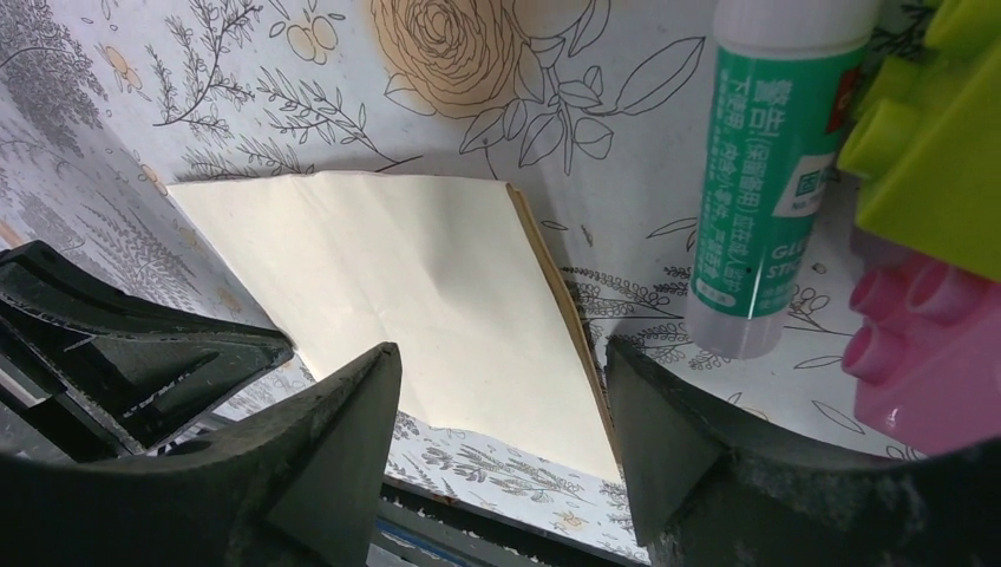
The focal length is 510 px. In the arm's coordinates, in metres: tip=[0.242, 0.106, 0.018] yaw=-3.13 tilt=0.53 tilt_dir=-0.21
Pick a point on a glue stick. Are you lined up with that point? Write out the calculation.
Glue stick: at (790, 41)
Spot straight below the gripper: (526, 319)
Error right in the image ≈ 0.046 m
Error up in the image ≈ 0.094 m
Image right, in the arm's axes = (cos(yaw), sin(yaw)) = (cos(-3.13), sin(-3.13)) = (-1.000, -0.012)
Image up, in the arm's axes = (-sin(yaw), cos(yaw)) = (0.012, -1.000)
Move = error right × image right + error up × image up = 0.046 × (-1.000, -0.012) + 0.094 × (0.012, -1.000) = (-0.045, -0.095) m
New position = tip + move = (0.242, 0.106) + (-0.045, -0.095) = (0.197, 0.011) m
Distance to move = √((-0.045)² + (-0.095)²) = 0.105 m
Lined up (within 0.02 m)? 0.105 ≥ 0.02, so no
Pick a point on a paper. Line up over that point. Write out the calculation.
Paper: at (373, 259)
Spot straight below the gripper: (526, 319)
Error right in the image ≈ -0.062 m
Error up in the image ≈ -0.001 m
Image right, in the arm's axes = (cos(yaw), sin(yaw)) = (cos(-3.13), sin(-3.13)) = (-1.000, -0.012)
Image up, in the arm's axes = (-sin(yaw), cos(yaw)) = (0.012, -1.000)
Move = error right × image right + error up × image up = -0.062 × (-1.000, -0.012) + (-0.001) × (0.012, -1.000) = (0.062, 0.002) m
New position = tip + move = (0.242, 0.106) + (0.062, 0.002) = (0.304, 0.108) m
Distance to move = √(0.062² + 0.002²) = 0.062 m
Already lined up (within 0.02 m)? 0.062 ≥ 0.02, so no
